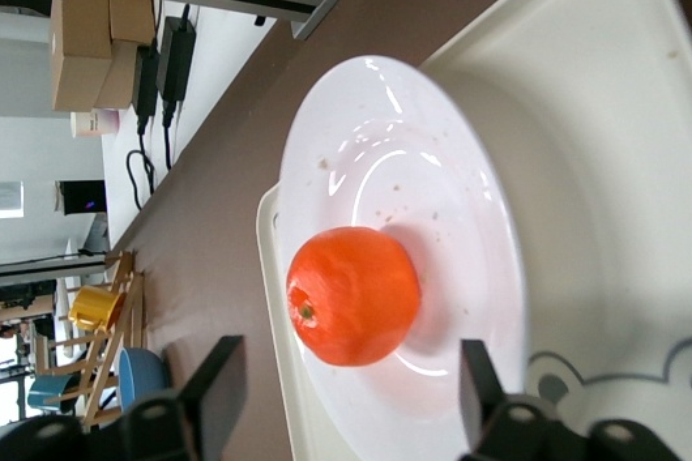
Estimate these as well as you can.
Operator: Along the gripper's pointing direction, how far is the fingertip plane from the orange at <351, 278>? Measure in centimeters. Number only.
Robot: 8.8
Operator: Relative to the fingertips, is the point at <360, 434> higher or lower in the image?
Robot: lower
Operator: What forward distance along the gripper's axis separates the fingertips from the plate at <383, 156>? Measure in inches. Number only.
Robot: 6.2
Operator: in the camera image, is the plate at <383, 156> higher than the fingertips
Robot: yes
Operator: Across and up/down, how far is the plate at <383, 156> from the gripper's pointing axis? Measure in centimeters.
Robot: right by 0.9 / up by 5.5
